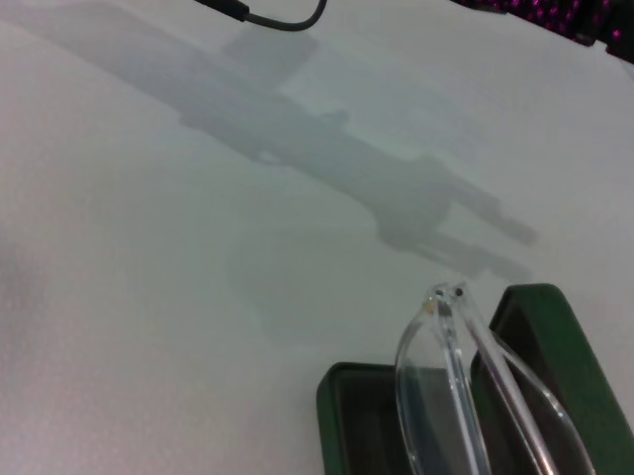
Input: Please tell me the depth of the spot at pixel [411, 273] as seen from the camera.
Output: 30.9 cm
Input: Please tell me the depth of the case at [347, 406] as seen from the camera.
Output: 23.3 cm
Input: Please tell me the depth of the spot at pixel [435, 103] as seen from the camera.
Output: 44.3 cm
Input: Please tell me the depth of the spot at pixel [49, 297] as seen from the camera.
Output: 23.0 cm
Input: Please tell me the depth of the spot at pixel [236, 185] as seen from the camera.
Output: 30.8 cm
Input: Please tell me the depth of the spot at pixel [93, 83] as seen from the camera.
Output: 32.3 cm
